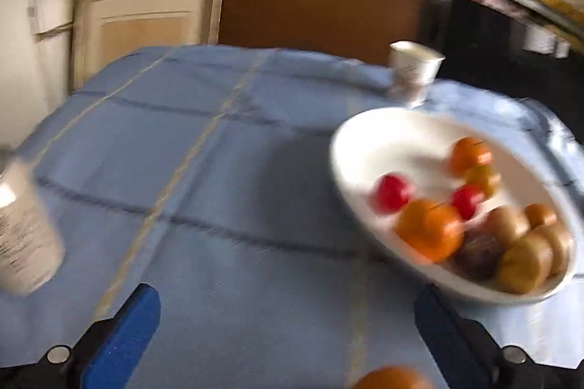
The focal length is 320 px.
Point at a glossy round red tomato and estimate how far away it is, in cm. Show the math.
Position in the image: (394, 191)
Edge pixels: (374, 208), (406, 178)
Span in the image = √((406 - 374)² + (208 - 178)²) = 44 px
Real span ≈ 3.5 cm
Distance = focal length · real span / span in the image = 320 · 3.5 / 44 = 25.5 cm
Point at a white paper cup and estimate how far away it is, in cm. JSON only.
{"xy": [415, 64], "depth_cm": 39.8}
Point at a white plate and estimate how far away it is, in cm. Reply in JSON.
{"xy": [376, 143], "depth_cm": 31.7}
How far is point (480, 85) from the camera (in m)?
1.070
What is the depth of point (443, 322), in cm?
8.6
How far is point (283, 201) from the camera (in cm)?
26.3
